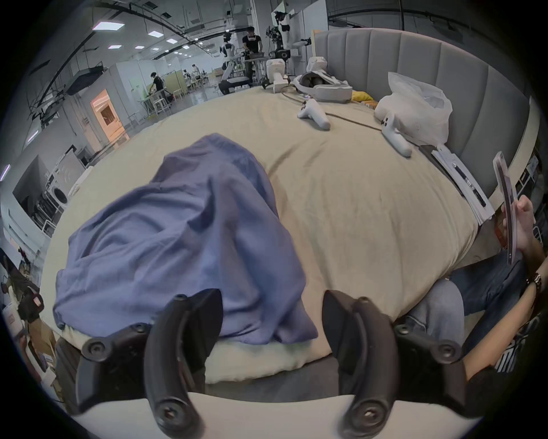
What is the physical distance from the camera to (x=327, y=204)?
207 mm

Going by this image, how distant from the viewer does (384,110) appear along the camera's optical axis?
1.088 feet

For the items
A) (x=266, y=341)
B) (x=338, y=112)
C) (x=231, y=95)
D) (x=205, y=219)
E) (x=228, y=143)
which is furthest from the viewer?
(x=231, y=95)

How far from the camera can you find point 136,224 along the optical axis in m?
0.254

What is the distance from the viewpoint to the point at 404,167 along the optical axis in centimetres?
23.9

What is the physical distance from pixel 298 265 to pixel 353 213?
4.06 inches

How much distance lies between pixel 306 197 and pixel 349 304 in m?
0.155

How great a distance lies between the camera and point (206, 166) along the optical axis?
27.1 cm

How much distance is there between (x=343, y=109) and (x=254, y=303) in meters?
0.566

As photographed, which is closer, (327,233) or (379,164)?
(327,233)

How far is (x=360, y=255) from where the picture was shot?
16.1cm

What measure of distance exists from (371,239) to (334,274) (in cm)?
6.4

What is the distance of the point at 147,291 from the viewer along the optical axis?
0.584 ft

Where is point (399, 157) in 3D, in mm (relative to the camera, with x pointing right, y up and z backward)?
(264, 131, -259)

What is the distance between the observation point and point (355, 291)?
5.51 inches

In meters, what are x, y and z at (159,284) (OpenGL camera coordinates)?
(-0.167, -0.095, -0.186)

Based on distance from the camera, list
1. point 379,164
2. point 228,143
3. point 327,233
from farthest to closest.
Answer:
point 228,143, point 379,164, point 327,233

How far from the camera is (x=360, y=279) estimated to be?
14.6cm

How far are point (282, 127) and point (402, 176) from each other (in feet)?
0.942

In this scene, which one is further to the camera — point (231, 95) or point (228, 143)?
point (231, 95)

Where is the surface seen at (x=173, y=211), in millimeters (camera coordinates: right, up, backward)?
(-164, 13, -232)

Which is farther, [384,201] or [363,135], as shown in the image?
[363,135]

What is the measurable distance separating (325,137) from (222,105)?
555 millimetres
